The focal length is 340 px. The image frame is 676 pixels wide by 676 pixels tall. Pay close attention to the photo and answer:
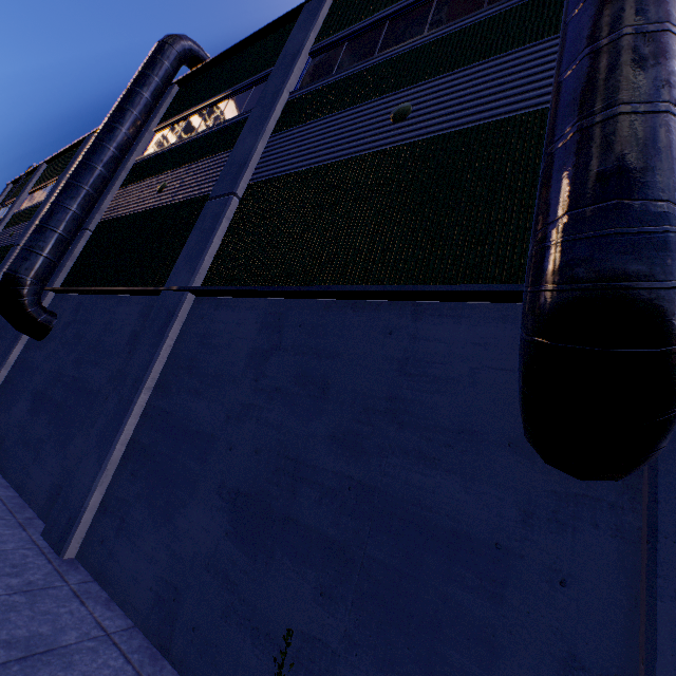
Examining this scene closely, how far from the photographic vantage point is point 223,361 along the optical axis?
5.73 m

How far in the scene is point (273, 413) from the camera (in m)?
4.76

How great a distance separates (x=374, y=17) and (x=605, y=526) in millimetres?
10783

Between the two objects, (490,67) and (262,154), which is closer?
(490,67)

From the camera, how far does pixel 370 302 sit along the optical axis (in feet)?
15.4

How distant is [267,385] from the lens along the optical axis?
198 inches

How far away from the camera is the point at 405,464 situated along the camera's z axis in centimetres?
360

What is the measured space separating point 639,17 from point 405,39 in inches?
245

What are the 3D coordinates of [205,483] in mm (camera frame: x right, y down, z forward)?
(-1901, 2083, 4848)

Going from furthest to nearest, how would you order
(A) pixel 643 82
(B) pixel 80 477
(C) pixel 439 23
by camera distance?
(C) pixel 439 23
(B) pixel 80 477
(A) pixel 643 82

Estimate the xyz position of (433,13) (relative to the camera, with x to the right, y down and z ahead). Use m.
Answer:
(2.02, -6.88, 7.16)

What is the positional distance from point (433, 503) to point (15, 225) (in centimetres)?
2748

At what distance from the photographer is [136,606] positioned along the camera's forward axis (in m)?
4.56

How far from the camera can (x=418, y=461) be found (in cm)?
354

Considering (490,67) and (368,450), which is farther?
(490,67)

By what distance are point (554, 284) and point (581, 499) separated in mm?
1866

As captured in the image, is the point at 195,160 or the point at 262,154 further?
the point at 195,160

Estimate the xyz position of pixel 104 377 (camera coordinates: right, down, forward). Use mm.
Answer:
(-5205, 881, 7520)

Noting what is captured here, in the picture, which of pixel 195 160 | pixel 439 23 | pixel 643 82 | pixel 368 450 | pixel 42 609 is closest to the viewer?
pixel 643 82

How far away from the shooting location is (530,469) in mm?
3045

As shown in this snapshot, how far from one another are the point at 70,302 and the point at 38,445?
467 centimetres

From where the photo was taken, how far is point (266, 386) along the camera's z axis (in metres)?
5.03

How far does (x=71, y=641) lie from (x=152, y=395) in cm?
347
